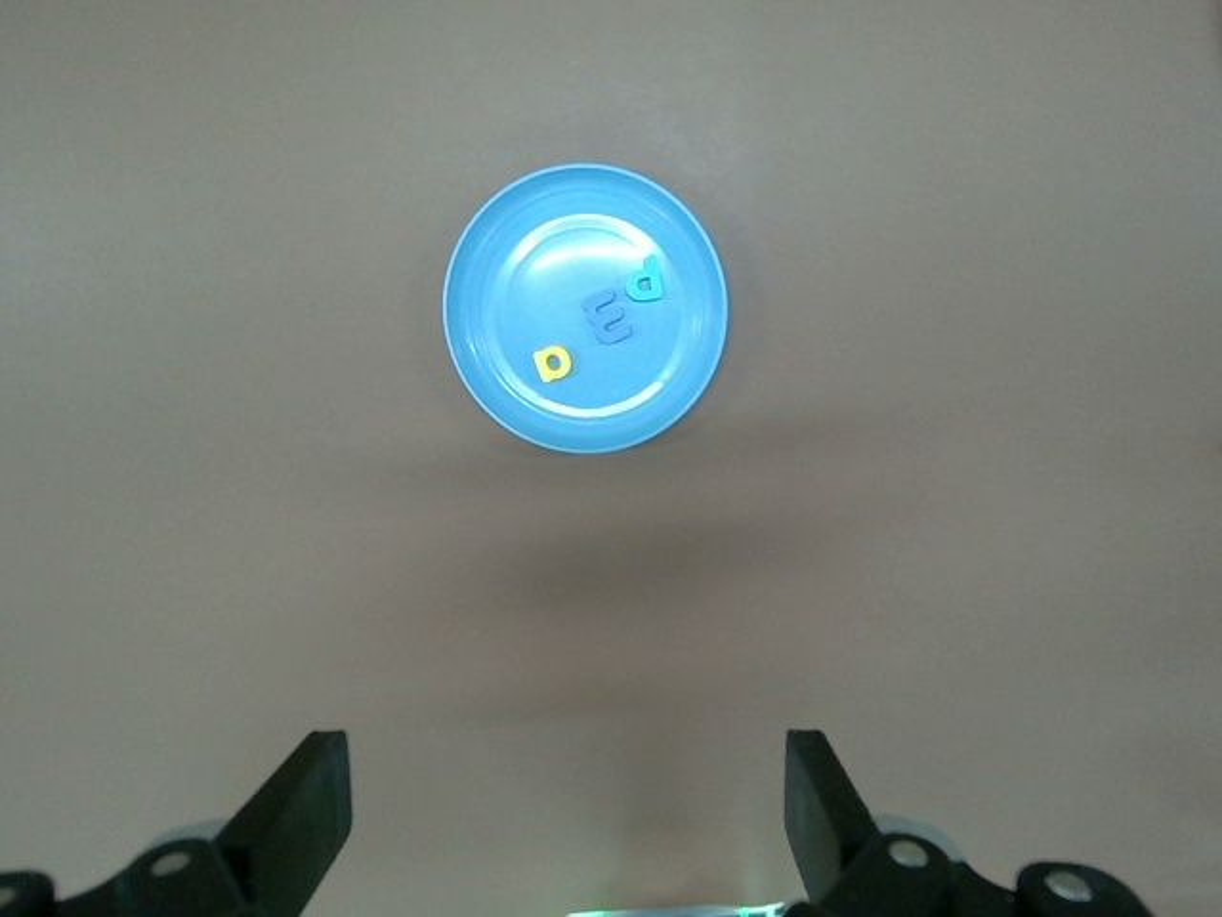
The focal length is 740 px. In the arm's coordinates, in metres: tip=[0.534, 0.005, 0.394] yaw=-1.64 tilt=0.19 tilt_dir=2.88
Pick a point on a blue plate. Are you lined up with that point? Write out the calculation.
Blue plate: pixel (587, 304)
Where the gripper would land: (620, 406)
Offset right in the picture: about -0.023 m
Offset up in the picture: about 0.073 m
Picture right, in the arm's axes = (cos(yaw), sin(yaw)) = (cos(-1.64), sin(-1.64)) = (-0.069, -0.998)
Picture up, in the arm's axes = (-sin(yaw), cos(yaw)) = (0.998, -0.069)
Move = offset right * picture right + offset up * picture up = -0.023 * (-0.069, -0.998) + 0.073 * (0.998, -0.069) = (0.074, 0.018) m
Target = tip + move = (0.534, 0.005) + (0.074, 0.018) = (0.608, 0.023) m
Distance to move = sqrt(0.074^2 + 0.018^2) = 0.076 m
Lined up (within 0.02 m)? 0.076 >= 0.02, so no
